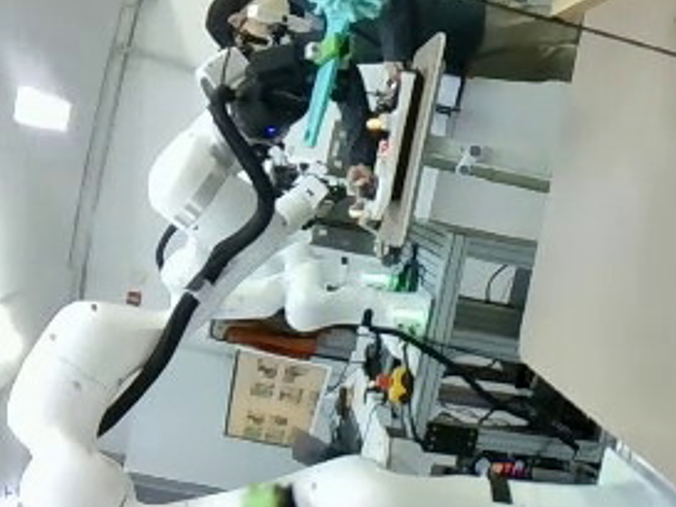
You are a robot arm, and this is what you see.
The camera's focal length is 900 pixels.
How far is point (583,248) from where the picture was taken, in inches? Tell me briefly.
Relative to the camera, point (583,248) sits at a depth of 39.7 in.
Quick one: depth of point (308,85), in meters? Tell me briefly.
Point (308,85) appears at a camera distance of 1.005 m.
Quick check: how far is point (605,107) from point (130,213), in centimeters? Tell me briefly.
The direct distance between point (605,107) and point (130,213) works out to 488.8 cm.
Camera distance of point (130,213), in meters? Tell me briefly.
The camera is separated from point (130,213) by 5.612 m.
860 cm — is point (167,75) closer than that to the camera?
Yes.
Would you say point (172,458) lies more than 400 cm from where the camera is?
Yes.
